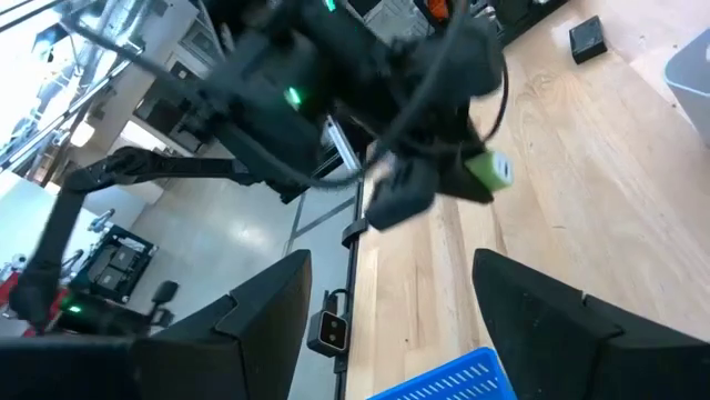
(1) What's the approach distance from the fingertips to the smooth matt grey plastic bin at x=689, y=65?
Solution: 7.9 in.
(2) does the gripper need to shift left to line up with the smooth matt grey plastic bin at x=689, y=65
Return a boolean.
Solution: False
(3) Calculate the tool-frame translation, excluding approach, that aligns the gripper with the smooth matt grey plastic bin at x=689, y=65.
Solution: 9.7 in to the right, 2.3 in up.
